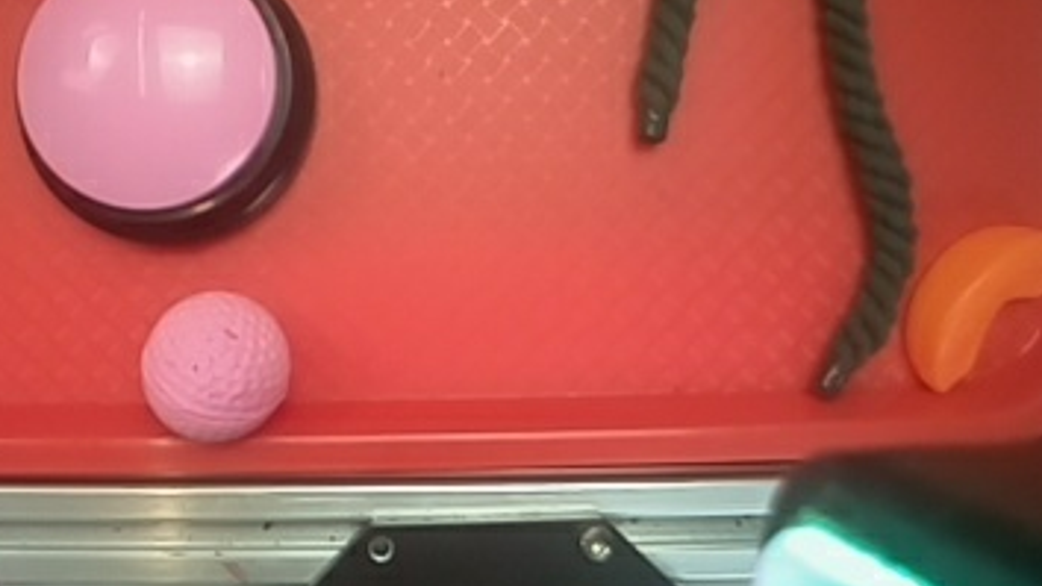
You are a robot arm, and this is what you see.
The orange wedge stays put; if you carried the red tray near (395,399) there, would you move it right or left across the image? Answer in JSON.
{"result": "right"}

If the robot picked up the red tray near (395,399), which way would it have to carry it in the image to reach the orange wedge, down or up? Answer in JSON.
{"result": "up"}

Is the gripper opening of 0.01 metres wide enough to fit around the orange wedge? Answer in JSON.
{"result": false}

